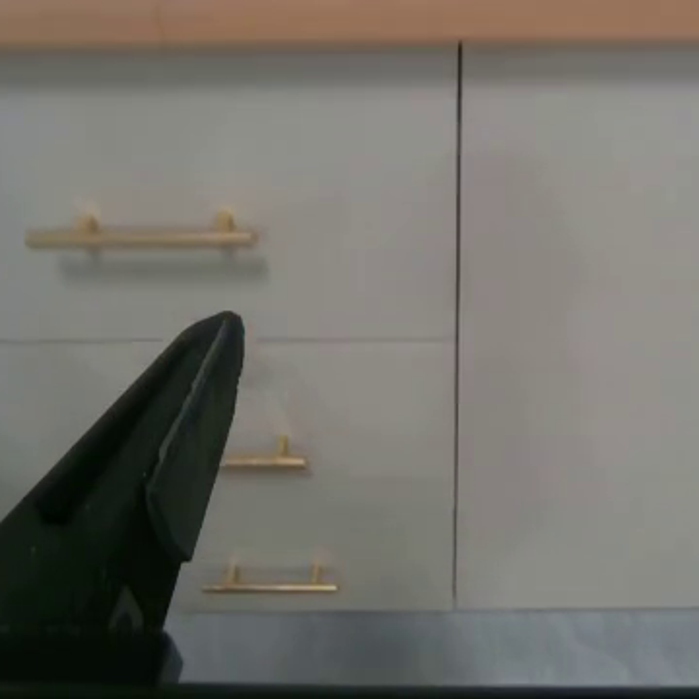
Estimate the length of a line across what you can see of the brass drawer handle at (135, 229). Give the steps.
True span ≈ 12.9 cm
Endpoints: (27, 231), (235, 228)
Span in pixels = √((235 - 27)² + (231 - 228)²) = 208 px
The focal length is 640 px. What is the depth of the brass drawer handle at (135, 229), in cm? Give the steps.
Distance from the camera = focal length × true span / span in pixels = 640 × 12.9 / 208 = 39.7 cm
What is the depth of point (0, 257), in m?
0.414
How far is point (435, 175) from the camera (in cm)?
36.9
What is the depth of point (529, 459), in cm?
55.2
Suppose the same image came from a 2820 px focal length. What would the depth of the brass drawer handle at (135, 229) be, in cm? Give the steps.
Distance from the camera = focal length × true span / span in pixels = 2820 × 12.9 / 208 = 174.9 cm
